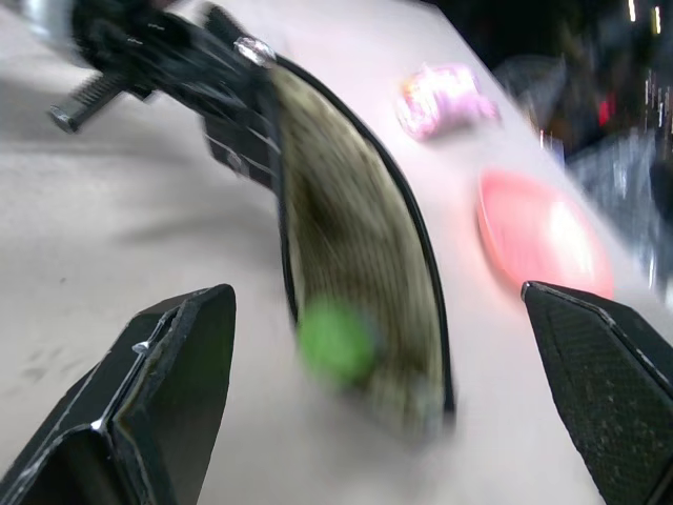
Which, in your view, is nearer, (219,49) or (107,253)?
(219,49)

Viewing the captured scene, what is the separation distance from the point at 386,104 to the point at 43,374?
1.430 feet

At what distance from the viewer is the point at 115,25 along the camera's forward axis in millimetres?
175

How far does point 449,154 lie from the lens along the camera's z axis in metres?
0.492

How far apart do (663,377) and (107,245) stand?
0.266m

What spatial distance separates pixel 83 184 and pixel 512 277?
0.350 metres

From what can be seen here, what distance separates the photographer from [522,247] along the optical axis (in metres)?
0.415

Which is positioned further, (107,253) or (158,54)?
(107,253)

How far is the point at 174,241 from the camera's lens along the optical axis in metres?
0.270

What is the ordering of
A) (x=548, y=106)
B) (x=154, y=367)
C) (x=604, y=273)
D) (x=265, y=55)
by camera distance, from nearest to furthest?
(x=154, y=367) → (x=265, y=55) → (x=604, y=273) → (x=548, y=106)

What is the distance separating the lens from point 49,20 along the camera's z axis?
0.178 metres

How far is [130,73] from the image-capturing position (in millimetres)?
193

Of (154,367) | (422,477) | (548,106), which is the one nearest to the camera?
(154,367)

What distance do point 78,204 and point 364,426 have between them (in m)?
0.222

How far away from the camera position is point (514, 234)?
41.9 cm

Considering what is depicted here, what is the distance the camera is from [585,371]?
7.7 centimetres

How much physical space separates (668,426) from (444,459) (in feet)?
0.742

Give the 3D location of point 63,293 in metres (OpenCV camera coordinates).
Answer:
(-0.145, 0.021, 0.225)

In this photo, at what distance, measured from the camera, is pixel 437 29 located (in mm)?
776

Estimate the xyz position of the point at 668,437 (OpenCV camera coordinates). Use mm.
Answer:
(48, 26, 58)

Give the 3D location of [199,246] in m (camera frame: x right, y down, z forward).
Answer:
(-0.085, -0.004, 0.274)

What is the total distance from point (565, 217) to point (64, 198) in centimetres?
46.4

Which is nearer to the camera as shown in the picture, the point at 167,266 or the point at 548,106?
the point at 167,266
